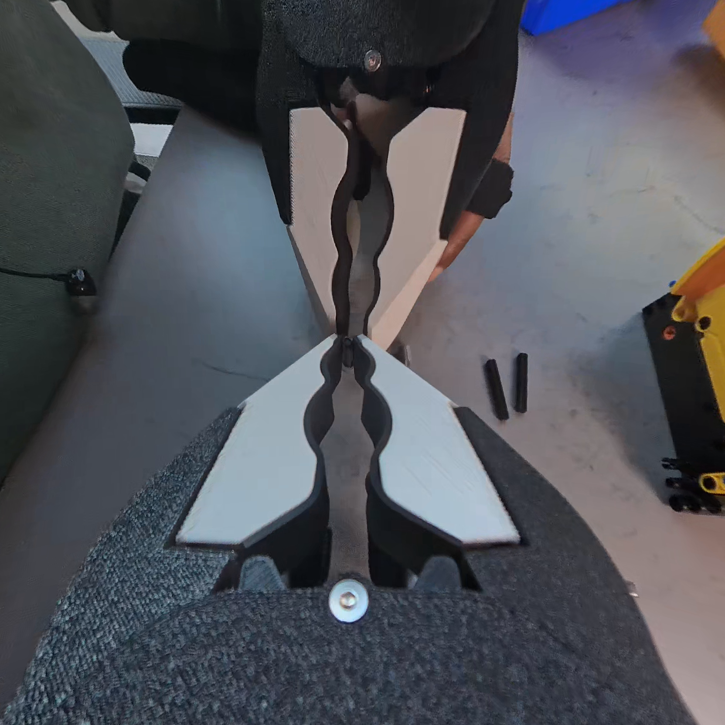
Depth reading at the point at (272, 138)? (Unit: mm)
roughly 140 mm

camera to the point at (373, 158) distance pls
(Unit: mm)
roughly 174 mm

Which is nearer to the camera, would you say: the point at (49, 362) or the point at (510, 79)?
the point at (510, 79)

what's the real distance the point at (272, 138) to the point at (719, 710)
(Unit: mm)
roughly 281 mm

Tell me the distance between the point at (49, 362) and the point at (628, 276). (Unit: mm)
roughly 311 mm

